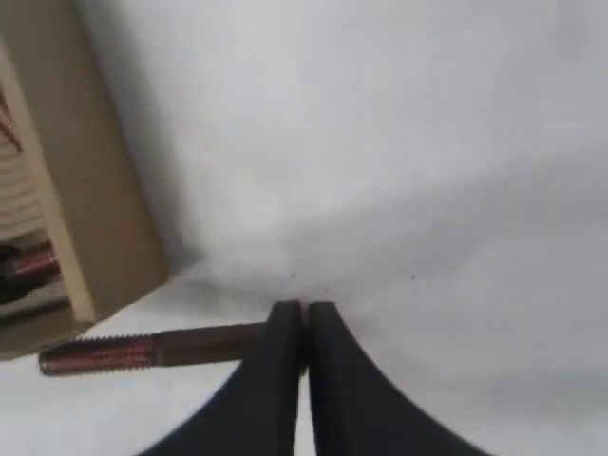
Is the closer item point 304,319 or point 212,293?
point 304,319

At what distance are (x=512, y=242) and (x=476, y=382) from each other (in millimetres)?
43

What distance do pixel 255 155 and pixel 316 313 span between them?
0.058 metres

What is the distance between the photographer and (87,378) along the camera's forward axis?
0.532 ft

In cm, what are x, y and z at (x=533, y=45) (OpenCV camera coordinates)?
(6.2, -4.4, 12.8)

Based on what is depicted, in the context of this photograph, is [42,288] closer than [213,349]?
No

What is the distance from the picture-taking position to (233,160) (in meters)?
0.146

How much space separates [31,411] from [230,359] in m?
0.086

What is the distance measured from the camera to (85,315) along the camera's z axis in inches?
4.47

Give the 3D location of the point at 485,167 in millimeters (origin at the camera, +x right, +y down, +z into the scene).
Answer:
(52, -11, 134)

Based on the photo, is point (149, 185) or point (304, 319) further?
point (149, 185)

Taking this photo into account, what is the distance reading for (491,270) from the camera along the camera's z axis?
5.36 inches

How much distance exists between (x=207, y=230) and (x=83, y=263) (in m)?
0.042

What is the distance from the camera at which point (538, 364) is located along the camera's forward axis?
13.6cm

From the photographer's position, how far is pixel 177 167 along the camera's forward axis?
15.0cm

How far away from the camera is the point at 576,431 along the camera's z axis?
0.136 metres

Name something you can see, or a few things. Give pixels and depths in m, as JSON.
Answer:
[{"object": "copper bolt", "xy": [152, 350], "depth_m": 0.130}, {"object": "box wall", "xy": [95, 219], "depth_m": 0.125}]

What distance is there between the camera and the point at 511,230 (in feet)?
0.440
